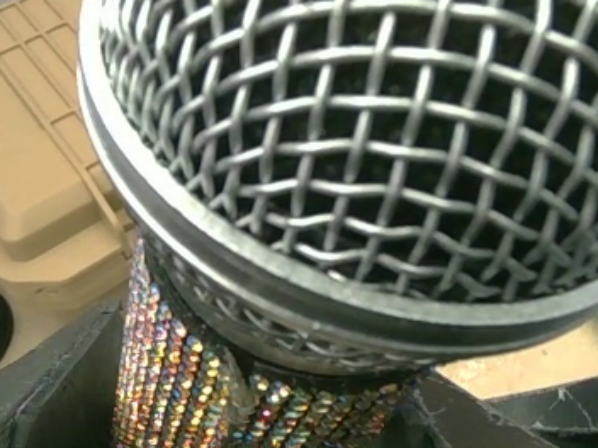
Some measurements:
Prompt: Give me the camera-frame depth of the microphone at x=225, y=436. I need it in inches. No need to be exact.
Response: 4in.

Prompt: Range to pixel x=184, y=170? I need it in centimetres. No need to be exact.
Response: 6cm.

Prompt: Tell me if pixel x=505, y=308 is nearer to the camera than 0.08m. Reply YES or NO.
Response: YES.

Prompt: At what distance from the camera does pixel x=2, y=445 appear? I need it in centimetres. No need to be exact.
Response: 8cm.

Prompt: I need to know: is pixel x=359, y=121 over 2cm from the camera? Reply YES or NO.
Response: YES.

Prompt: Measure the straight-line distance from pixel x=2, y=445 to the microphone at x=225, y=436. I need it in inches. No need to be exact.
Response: 1in.

